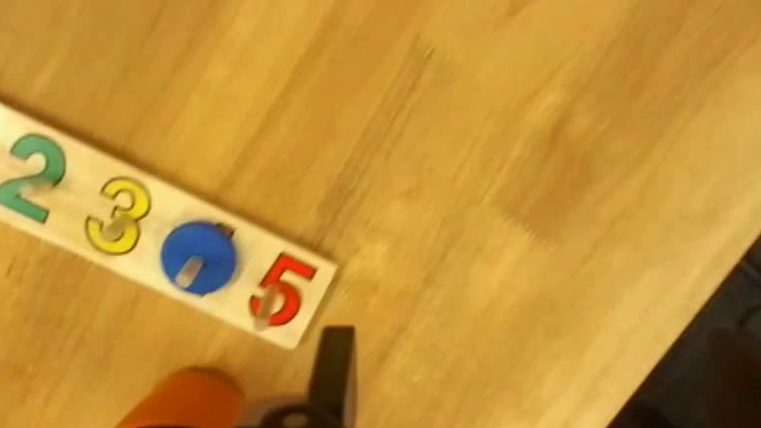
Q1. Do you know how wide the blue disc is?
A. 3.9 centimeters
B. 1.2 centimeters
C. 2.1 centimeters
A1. A. 3.9 centimeters

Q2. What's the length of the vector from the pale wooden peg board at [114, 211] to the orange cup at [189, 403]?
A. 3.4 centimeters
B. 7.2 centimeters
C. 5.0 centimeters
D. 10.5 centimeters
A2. D. 10.5 centimeters

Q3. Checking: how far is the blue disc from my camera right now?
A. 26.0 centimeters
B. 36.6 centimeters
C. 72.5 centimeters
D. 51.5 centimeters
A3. B. 36.6 centimeters

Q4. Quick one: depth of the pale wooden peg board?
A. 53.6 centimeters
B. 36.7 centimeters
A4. B. 36.7 centimeters

